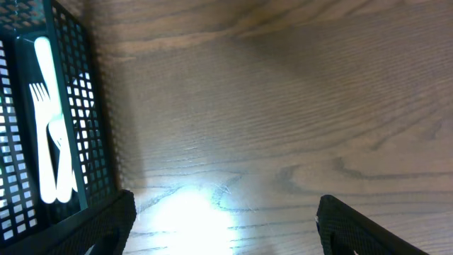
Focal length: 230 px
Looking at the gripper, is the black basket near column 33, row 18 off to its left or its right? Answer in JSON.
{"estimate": "left"}
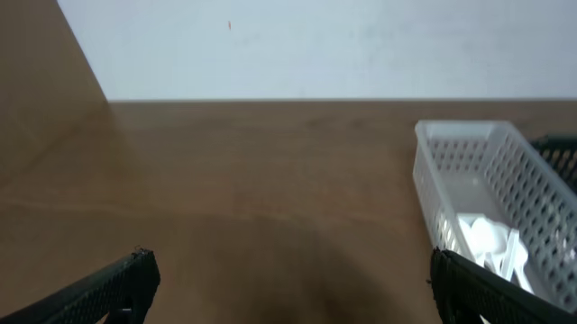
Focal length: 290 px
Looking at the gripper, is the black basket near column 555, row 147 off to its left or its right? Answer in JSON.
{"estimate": "right"}
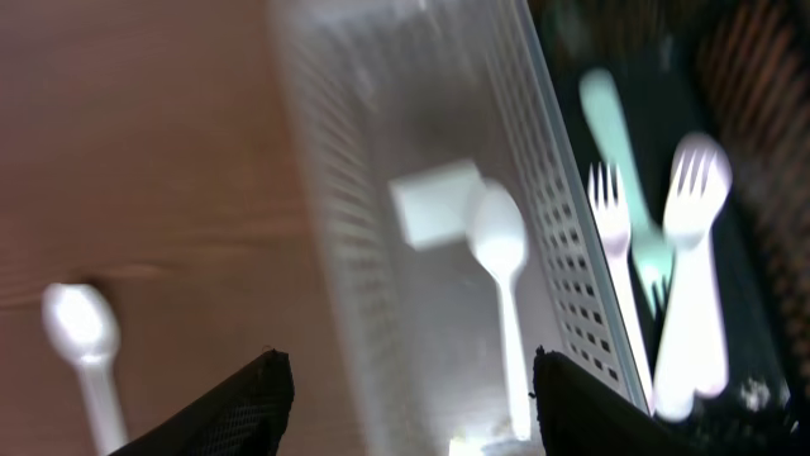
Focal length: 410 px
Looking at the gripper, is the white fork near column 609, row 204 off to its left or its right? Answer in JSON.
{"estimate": "right"}
